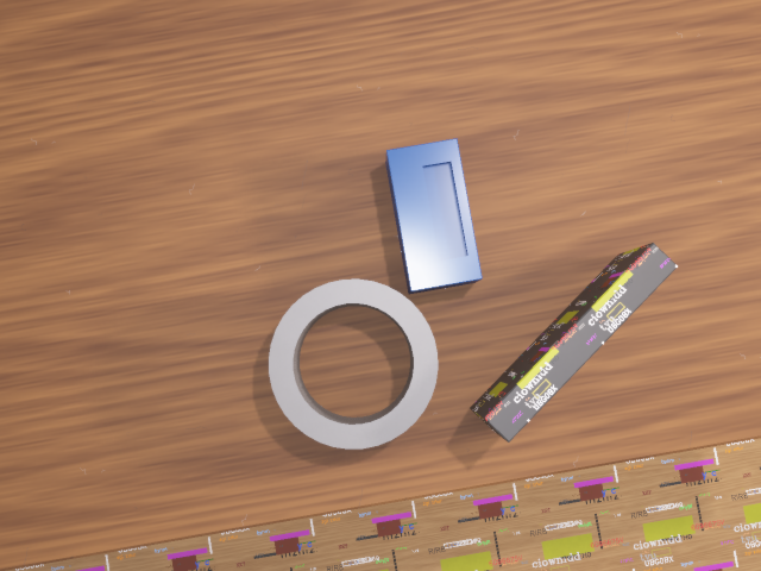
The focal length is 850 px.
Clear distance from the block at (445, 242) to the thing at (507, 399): 2.2 inches
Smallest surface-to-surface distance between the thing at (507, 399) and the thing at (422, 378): 1.2 inches
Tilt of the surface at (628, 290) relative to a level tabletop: 0 deg
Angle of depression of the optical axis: 86 deg
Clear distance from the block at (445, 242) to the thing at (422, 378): 0.2 inches
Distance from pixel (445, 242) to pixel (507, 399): 4.4 inches
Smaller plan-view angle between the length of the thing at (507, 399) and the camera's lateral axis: 46 deg
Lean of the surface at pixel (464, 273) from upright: 90 deg
